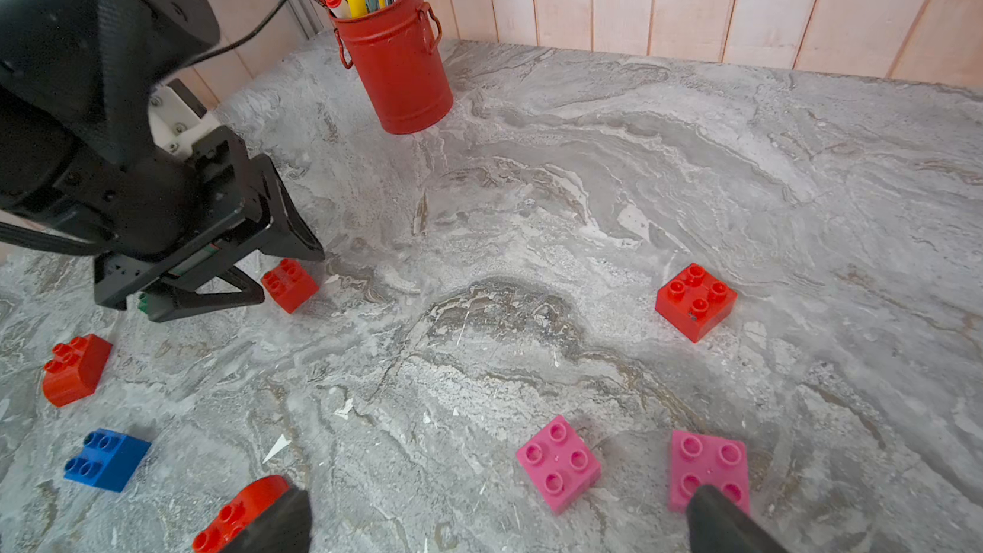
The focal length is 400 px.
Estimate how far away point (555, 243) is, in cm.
31.7
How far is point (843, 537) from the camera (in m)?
0.178
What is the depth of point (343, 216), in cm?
40.3
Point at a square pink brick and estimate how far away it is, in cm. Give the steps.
Position in the image: (558, 460)
Opposite edges: (534, 484), (584, 443)
Apparent size = √((584 − 534)² + (484 − 443)²) = 65 px
True size ≈ 3.2 cm
Depth = focal length × true size / apparent size = 400 × 3.2 / 65 = 19.7 cm
